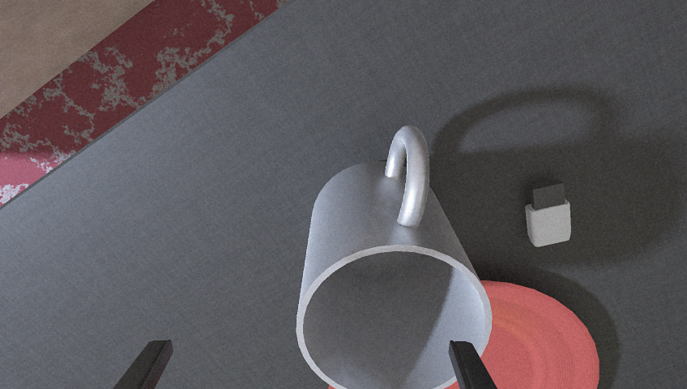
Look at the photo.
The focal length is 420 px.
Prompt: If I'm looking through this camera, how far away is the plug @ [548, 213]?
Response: 27.4 cm

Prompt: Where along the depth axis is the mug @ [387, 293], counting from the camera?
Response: 28.0 cm

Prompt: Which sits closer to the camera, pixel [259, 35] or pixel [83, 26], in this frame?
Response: pixel [259, 35]

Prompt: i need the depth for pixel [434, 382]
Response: 20.5 cm

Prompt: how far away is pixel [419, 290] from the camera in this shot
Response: 26.8 cm

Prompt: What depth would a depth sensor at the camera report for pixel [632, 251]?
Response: 29.8 cm

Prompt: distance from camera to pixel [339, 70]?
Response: 25.0 cm

